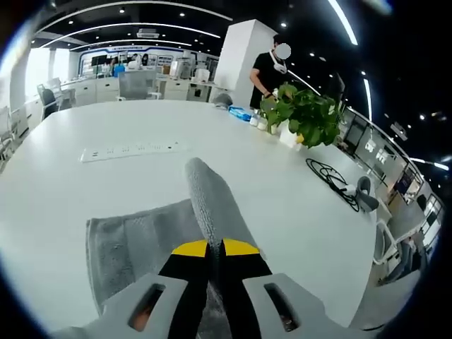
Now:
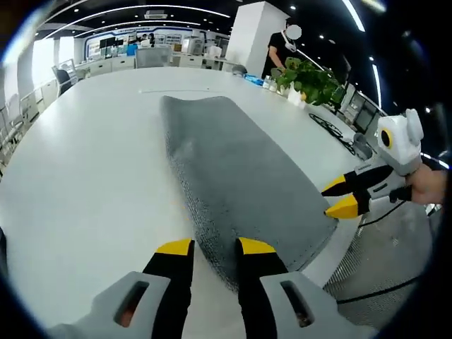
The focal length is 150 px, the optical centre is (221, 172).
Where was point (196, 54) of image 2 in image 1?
[184, 77]
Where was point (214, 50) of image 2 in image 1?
[202, 73]
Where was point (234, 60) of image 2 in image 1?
[222, 84]
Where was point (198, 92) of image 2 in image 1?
[152, 159]
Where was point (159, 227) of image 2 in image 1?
out of view
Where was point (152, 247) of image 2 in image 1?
out of view
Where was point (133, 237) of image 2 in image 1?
out of view
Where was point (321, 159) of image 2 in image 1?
[319, 266]
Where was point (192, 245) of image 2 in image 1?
on the gripper
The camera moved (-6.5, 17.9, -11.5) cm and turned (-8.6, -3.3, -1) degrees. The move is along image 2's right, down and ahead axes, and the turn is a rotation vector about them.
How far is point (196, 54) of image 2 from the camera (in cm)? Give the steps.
In image 1: (184, 77)
Lens distortion: too large to triangulate
Depth ~ 262.8 cm
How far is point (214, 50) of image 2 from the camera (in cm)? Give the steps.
In image 1: (202, 73)
Lens distortion: too large to triangulate
Depth ~ 255.9 cm
